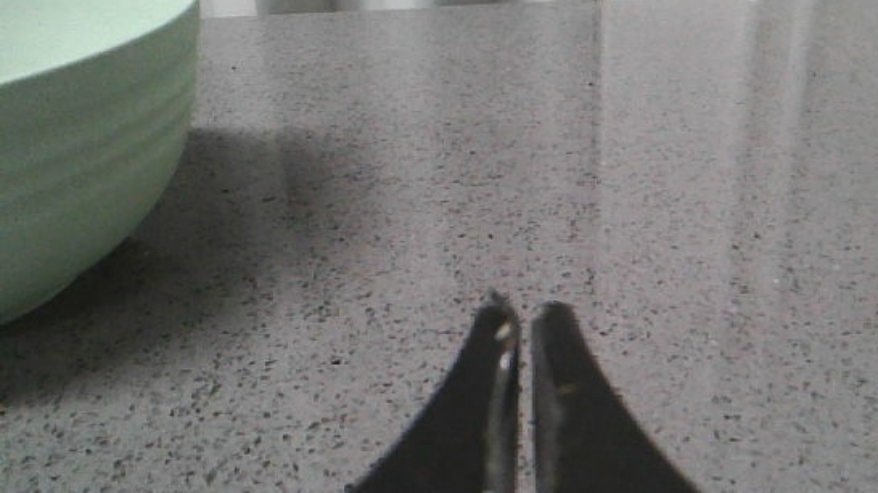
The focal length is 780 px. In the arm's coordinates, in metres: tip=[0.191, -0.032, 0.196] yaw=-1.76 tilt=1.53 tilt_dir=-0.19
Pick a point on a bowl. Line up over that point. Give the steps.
Bowl: at (73, 114)
Where the gripper would land: below the image
Gap right in the image ≈ -0.121 m
Gap up in the image ≈ 0.109 m
Image right, in the arm's axes = (cos(yaw), sin(yaw)) = (cos(-1.76), sin(-1.76)) = (-0.188, -0.982)
Image up, in the arm's axes = (-sin(yaw), cos(yaw)) = (0.982, -0.188)
Move = gap right * image right + gap up * image up = -0.121 * (-0.188, -0.982) + 0.109 * (0.982, -0.188) = (0.130, 0.098) m
Goal = tip + move = (0.191, -0.032) + (0.130, 0.098) = (0.321, 0.066) m
Length of the move = sqrt(0.130^2 + 0.098^2) = 0.163 m
Already lined up (within 0.02 m)? 0.163 >= 0.02, so no
